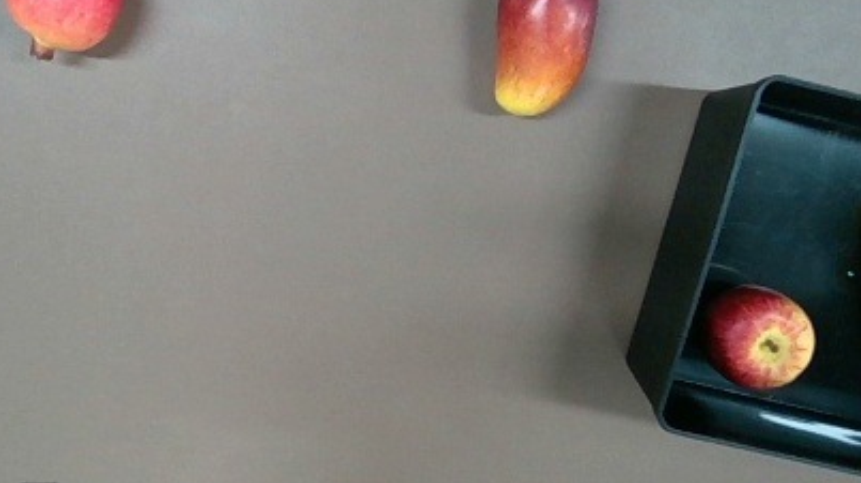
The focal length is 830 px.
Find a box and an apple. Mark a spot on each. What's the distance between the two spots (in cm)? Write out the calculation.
Box: at (793, 165), depth ≈ 62.3 cm
Apple: at (757, 332), depth ≈ 57.4 cm
Gap in the image plane ≈ 13.0 cm
Depth gap = 62.3 - 57.4 = 4.9 cm
Distance = √(gap in the image plane² + depth gap²) = √(13.0² + 4.9²) = 13.9 cm
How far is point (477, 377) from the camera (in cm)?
65.3
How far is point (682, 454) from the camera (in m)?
0.663
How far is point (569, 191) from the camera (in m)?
0.629
